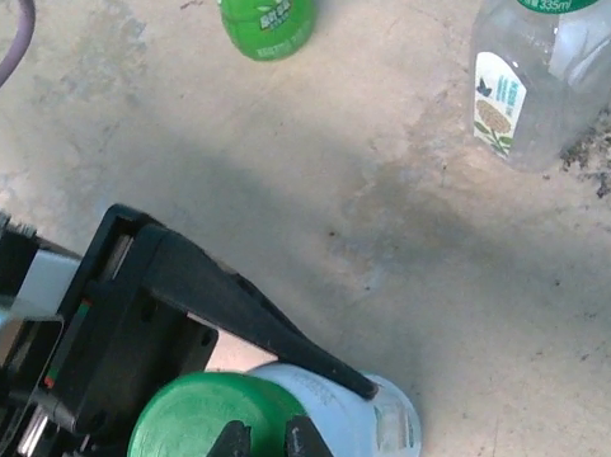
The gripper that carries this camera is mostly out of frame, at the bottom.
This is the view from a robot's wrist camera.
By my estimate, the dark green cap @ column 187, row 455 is 106 mm from the camera.
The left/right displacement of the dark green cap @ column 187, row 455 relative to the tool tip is 17 mm to the left.
